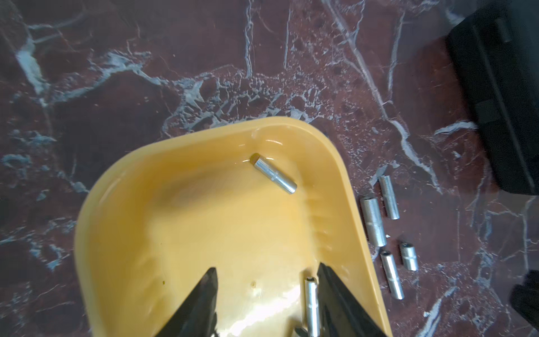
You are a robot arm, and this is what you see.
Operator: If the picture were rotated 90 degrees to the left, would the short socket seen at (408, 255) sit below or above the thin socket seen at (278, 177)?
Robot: above
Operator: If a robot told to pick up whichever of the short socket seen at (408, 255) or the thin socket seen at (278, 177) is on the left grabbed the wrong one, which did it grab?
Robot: the short socket
